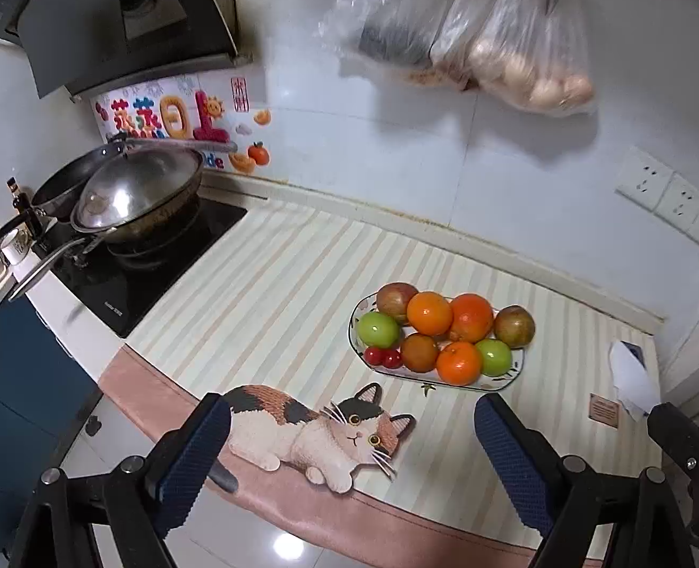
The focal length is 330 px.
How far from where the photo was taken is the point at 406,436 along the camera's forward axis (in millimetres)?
394

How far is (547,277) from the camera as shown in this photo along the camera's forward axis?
1.842ft

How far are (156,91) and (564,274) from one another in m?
1.064

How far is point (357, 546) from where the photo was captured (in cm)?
29.5

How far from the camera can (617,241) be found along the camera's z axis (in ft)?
1.446

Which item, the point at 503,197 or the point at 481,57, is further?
the point at 503,197

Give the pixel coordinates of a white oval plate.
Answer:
(508, 375)

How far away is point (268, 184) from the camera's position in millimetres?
728

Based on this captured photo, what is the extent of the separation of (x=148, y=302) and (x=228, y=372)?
23.9 cm

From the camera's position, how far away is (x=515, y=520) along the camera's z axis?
302 mm

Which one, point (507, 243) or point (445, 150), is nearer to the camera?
point (445, 150)

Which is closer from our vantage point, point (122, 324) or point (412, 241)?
point (122, 324)

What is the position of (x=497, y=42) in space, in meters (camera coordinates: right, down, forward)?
(0.173, -0.291, 0.282)

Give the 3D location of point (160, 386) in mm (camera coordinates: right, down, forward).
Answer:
(-297, 156, 431)

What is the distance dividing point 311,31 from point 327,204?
370 mm

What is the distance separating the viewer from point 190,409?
0.411m

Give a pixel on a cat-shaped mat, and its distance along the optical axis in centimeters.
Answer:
(316, 434), 39.7 centimeters

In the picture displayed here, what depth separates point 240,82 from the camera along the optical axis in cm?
56.1

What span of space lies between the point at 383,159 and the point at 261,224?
0.967 feet
